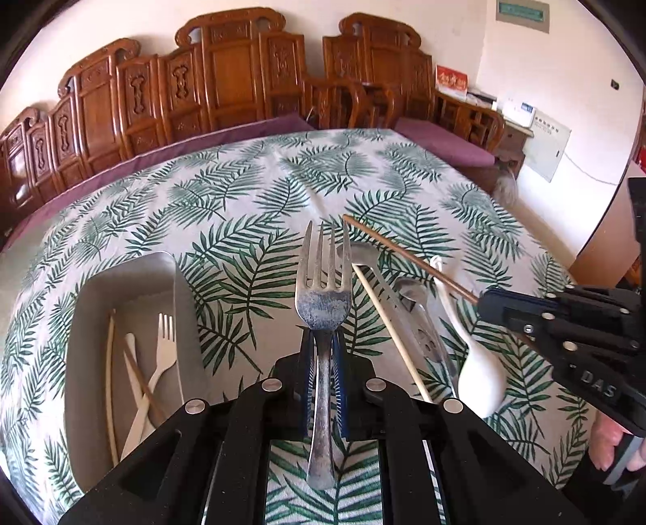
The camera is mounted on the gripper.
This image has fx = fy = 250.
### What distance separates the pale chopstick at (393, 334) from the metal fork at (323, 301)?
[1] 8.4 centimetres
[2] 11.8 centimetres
[2] 11.8 centimetres

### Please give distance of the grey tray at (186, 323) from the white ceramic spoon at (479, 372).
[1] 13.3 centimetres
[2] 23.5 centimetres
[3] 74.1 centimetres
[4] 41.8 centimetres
[2] 23.5 centimetres

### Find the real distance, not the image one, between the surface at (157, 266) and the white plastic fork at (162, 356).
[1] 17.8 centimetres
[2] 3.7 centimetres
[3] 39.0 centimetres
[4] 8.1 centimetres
[4] 8.1 centimetres

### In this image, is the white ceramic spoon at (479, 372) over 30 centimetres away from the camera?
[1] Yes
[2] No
[2] No

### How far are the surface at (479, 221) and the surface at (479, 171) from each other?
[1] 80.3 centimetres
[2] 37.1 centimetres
[1] 80.3 centimetres

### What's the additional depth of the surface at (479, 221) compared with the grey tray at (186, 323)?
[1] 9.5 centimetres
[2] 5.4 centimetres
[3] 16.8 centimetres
[3] 16.8 centimetres

